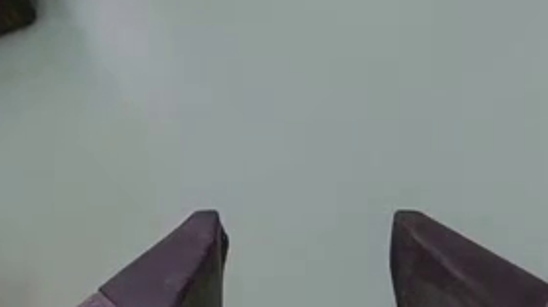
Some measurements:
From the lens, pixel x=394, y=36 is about 32.2cm away.
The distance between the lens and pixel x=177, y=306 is 7.1cm.
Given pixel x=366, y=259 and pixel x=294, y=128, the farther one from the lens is pixel x=294, y=128.
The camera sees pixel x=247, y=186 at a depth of 28.3cm.
